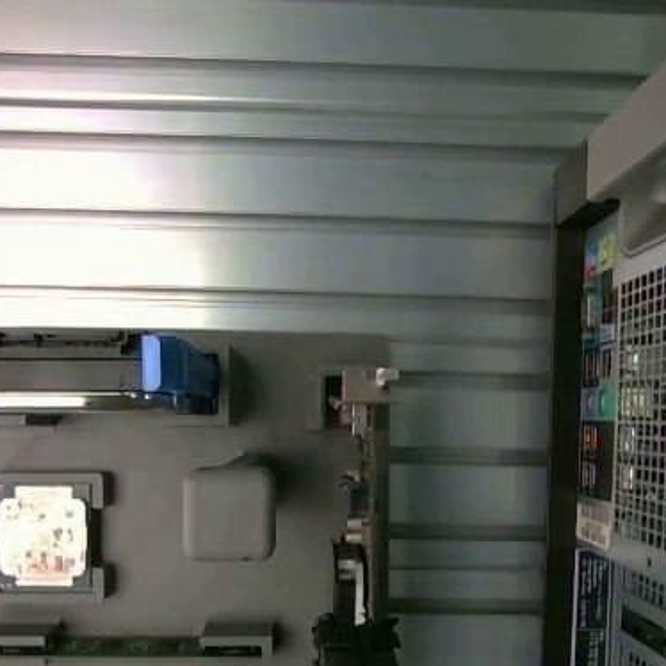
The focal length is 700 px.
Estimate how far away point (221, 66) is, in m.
0.362
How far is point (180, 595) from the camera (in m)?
0.363
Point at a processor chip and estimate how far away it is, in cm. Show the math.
Location: (43, 533)
Opposite edges: (43, 487), (43, 586)
Size in pixels = 586 − 487 = 99 px
Real size ≈ 5.0 cm
Distance = focal length × real size ÷ size in pixels = 700 × 5.0 ÷ 99 = 35.4 cm
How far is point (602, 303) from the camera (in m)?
0.328
